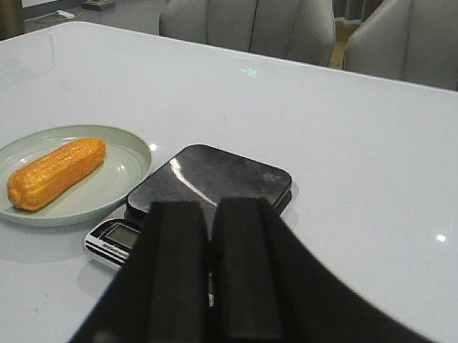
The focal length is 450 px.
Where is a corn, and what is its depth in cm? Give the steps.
Position in the image: (40, 181)
Endpoints: (10, 200), (105, 143)
Span in the image = sqrt((105 - 10)**2 + (200 - 143)**2) = 111 px
True span ~ 13.0 cm
Distance = focal length * true span / span in the image = 450 * 13.0 / 111 = 52.7 cm
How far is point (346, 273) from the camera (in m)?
0.418
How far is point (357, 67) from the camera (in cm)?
105.2
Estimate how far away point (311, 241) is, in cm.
45.4
